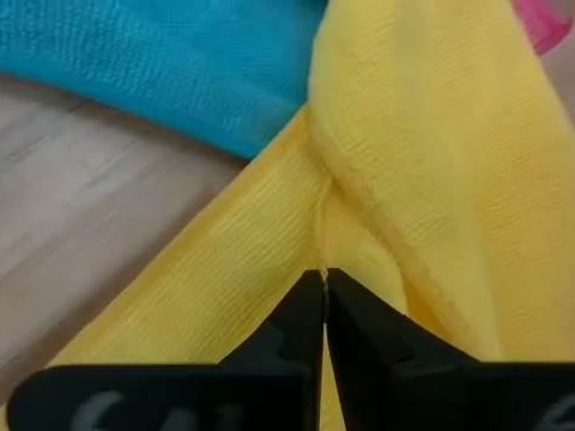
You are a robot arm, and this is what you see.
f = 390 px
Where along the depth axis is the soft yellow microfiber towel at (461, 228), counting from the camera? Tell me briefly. Maybe 13.2 cm.
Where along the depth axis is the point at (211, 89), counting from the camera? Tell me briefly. Maybe 11.7 cm.
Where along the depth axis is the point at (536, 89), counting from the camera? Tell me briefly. Maybe 14.9 cm.
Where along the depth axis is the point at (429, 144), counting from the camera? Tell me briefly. Maybe 13.1 cm.
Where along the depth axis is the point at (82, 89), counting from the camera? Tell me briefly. Maybe 10.6 cm.
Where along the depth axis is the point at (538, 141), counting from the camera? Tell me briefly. Maybe 15.0 cm.
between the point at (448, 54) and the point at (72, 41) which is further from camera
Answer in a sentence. I think the point at (448, 54).
